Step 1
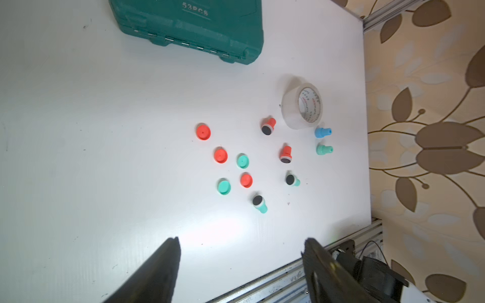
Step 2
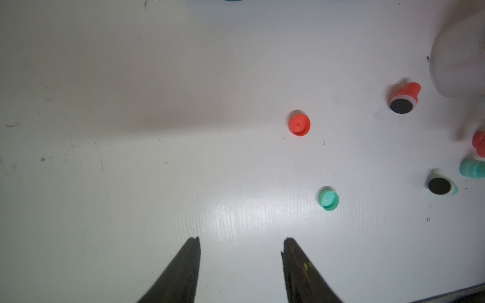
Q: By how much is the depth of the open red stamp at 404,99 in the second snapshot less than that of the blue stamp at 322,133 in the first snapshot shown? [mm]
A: 246 millimeters
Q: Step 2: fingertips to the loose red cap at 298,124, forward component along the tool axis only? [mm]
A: 145 millimeters
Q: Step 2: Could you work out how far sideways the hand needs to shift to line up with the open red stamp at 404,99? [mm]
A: Right: 206 millimeters
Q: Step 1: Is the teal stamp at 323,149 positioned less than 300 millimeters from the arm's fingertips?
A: No
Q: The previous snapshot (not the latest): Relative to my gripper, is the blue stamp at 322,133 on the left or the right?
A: Right
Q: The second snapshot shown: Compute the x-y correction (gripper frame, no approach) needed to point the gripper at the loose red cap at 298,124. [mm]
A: Right: 73 millimeters and up: 19 millimeters
